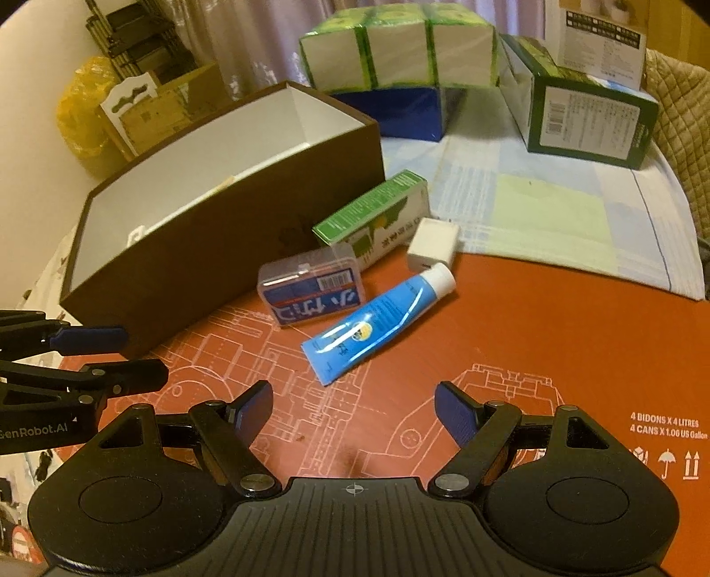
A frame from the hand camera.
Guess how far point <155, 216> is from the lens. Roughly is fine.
17 inches
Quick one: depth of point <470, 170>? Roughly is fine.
15 inches
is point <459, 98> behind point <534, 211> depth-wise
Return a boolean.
true
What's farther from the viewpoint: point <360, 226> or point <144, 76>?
point <144, 76>
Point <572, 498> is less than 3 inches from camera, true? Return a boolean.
true
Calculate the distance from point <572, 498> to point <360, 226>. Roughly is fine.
10 inches
